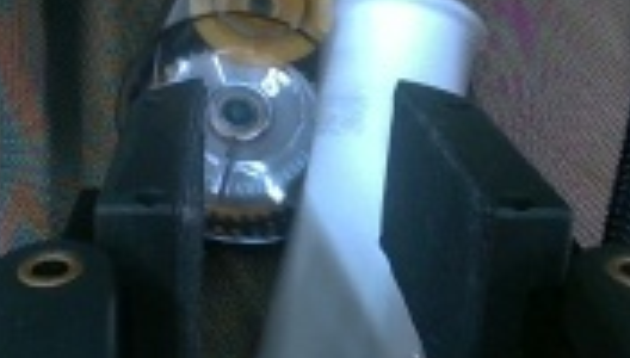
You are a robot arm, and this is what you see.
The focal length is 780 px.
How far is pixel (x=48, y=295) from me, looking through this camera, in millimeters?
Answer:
66
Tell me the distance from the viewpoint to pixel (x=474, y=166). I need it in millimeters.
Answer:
81
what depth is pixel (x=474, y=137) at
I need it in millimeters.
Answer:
87
